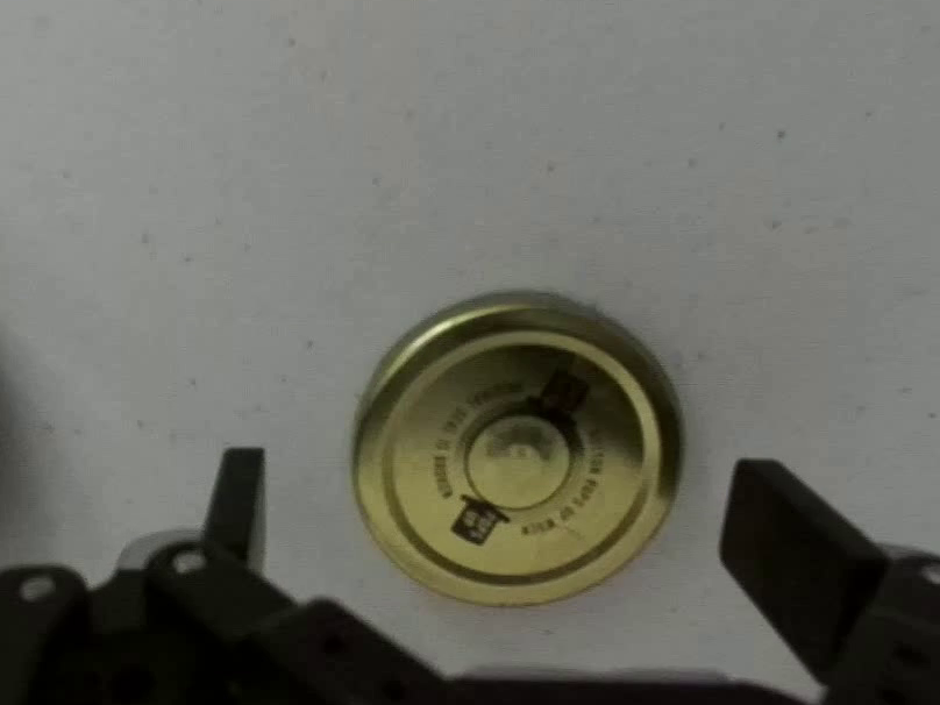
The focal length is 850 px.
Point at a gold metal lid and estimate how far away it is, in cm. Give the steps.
Pixel: (517, 442)
Endpoints: (355, 449), (679, 449)
Span in pixels = 679 - 355 = 324 px
Real span ~ 6.3 cm
Distance = focal length * real span / span in pixels = 850 * 6.3 / 324 = 16.5 cm
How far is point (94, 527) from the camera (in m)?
0.18
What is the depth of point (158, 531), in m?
0.18
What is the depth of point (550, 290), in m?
0.17
